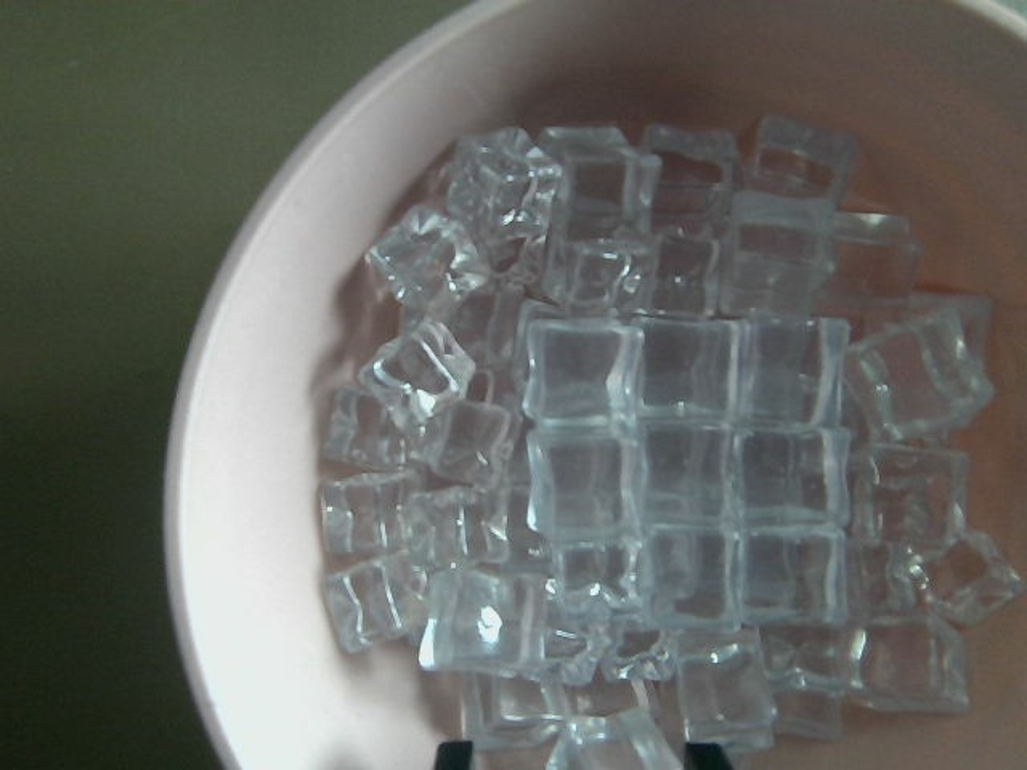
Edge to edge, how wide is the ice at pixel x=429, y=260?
0.9in.
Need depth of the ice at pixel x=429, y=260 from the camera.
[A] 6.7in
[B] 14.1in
A
